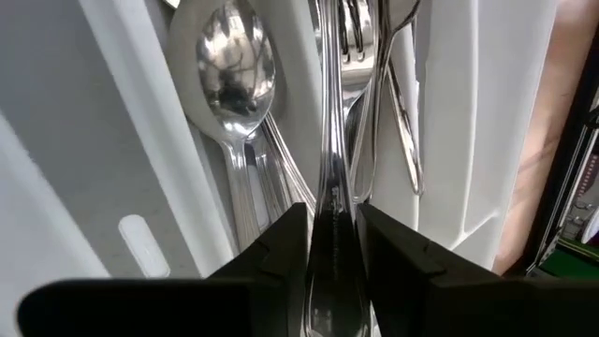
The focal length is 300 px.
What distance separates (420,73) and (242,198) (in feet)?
0.49

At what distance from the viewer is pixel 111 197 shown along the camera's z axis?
0.422 feet

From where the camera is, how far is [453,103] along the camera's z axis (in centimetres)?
20.9

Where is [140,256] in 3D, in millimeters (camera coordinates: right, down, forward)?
(-75, 42, 144)

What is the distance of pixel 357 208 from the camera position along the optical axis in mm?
99

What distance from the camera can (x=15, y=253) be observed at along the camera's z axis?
4.53 inches

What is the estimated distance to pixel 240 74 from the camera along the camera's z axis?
11.9 cm

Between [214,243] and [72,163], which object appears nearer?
[72,163]

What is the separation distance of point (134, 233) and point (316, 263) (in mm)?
93

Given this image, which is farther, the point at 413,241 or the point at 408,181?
the point at 408,181

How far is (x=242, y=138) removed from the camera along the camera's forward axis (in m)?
0.13

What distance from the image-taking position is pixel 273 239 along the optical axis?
75mm

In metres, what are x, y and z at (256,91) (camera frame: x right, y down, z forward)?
(-0.016, -0.031, 0.123)

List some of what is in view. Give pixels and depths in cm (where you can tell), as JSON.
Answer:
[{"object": "fork", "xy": [333, 111]}, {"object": "spoon", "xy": [229, 65], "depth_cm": 11.6}]

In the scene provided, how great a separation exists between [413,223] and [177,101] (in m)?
0.16

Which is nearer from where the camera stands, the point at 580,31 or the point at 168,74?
the point at 168,74

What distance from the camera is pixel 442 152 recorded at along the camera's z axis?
22.7 cm

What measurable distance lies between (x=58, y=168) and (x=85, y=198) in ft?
0.05
